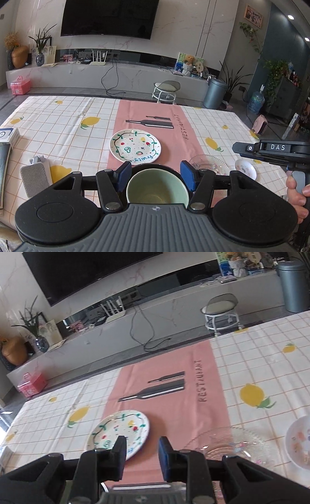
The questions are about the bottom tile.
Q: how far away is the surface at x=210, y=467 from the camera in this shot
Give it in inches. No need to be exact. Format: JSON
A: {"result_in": 3}
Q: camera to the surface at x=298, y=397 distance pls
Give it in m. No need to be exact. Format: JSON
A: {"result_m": 0.32}
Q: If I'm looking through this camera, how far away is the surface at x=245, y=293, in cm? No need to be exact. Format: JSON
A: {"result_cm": 152}
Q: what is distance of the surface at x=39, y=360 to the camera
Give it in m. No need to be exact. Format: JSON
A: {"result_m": 2.04}
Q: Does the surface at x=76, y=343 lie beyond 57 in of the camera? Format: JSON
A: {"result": true}
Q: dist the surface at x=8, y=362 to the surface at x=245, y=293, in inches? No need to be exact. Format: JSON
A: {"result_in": 105}
